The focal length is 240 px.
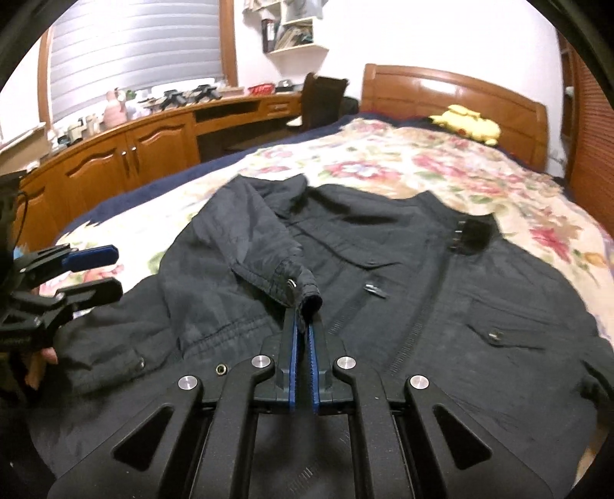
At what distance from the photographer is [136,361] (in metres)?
0.154

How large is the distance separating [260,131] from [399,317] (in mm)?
1621

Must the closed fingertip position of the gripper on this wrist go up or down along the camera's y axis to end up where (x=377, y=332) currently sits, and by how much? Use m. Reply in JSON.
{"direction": "down", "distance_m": 0.034}

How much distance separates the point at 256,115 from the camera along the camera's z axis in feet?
4.450

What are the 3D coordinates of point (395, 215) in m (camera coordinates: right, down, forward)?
(0.149, -0.060, 0.343)

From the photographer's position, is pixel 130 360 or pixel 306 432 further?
pixel 130 360

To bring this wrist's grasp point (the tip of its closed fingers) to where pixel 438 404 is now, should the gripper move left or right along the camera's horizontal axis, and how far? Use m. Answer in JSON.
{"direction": "right", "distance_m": 0.040}

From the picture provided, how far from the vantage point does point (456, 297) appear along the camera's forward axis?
0.222m

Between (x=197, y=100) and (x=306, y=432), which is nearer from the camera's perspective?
(x=306, y=432)

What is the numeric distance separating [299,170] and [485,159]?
1.030 meters

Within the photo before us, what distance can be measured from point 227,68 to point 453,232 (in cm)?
198.5

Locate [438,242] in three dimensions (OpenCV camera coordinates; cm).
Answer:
(19.9, -1.6, 29.7)

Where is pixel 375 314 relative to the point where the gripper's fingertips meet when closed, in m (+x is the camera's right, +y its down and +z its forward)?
(0.072, 0.022, 0.086)

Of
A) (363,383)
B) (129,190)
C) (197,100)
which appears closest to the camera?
(363,383)

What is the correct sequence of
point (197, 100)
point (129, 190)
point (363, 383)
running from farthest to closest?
point (197, 100)
point (129, 190)
point (363, 383)

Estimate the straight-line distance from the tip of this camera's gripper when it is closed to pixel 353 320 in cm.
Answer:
9.8

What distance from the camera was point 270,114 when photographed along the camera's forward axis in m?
1.444

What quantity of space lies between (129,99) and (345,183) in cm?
133.5

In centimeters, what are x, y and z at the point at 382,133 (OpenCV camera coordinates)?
(46.1, -68.0, 114.7)

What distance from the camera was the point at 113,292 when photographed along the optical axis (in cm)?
12.3

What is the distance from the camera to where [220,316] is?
181 millimetres

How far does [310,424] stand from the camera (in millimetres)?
125

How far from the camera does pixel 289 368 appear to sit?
0.244ft

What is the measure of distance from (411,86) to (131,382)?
1960 millimetres

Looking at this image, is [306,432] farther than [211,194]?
No

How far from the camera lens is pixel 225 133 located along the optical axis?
4.169ft

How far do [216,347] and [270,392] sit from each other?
11.7 centimetres
